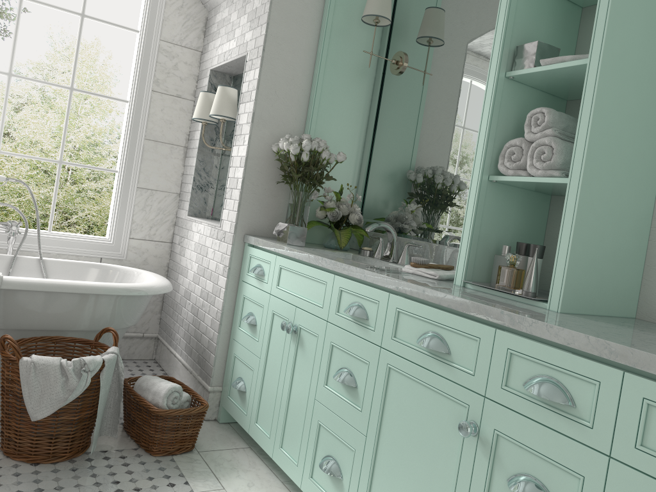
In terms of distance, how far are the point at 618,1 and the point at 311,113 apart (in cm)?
196

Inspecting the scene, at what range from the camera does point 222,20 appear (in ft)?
13.4

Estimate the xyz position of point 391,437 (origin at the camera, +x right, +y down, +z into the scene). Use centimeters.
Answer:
(23, 78, 207)

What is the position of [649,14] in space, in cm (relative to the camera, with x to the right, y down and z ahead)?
(111, -72, 196)

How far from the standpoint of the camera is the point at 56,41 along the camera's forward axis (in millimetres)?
8400

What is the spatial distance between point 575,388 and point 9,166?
8.66 meters

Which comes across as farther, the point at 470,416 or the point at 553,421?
the point at 470,416

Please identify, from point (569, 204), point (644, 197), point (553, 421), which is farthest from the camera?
point (644, 197)

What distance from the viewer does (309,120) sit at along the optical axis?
11.6ft

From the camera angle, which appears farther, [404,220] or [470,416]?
[404,220]

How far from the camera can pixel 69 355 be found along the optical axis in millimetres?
2997

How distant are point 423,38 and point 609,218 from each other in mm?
1820

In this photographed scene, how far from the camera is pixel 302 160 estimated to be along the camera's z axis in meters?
3.18

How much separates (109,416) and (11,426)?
1.49ft

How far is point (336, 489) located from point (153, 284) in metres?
1.71

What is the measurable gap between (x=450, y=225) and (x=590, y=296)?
1086 millimetres

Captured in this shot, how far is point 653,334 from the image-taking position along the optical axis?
1.70 metres

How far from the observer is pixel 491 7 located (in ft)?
9.57

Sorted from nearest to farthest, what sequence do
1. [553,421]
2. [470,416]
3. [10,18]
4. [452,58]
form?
[553,421], [470,416], [452,58], [10,18]

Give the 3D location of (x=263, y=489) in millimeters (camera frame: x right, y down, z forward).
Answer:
(-306, 1271, 2696)

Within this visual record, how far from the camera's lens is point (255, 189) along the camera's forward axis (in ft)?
11.3

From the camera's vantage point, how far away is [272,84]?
11.2 ft
